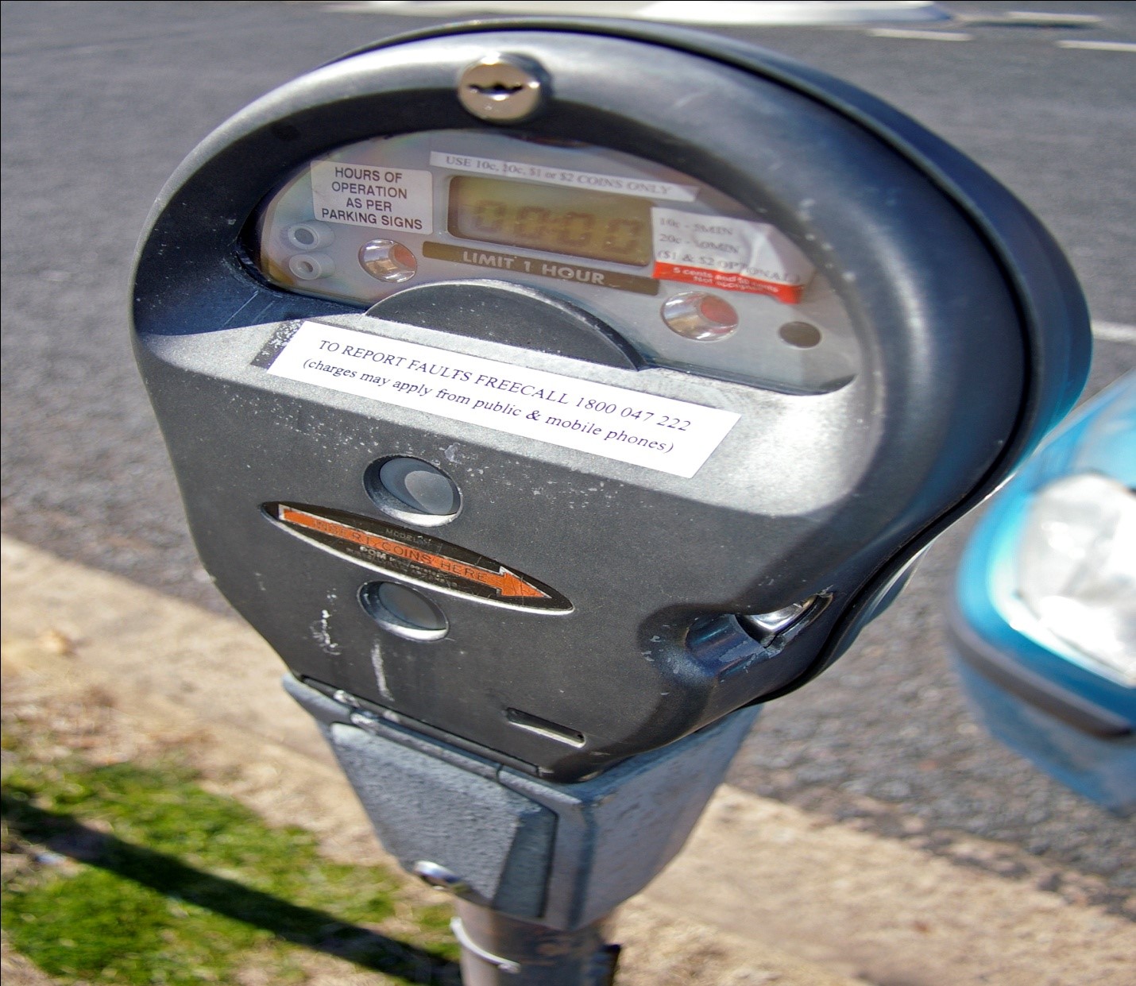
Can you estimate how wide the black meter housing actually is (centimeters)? 19.7cm
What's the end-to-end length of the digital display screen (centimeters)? 4.3cm
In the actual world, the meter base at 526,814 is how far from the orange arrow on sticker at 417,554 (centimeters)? 7.5cm
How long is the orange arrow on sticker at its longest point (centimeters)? 6.3cm
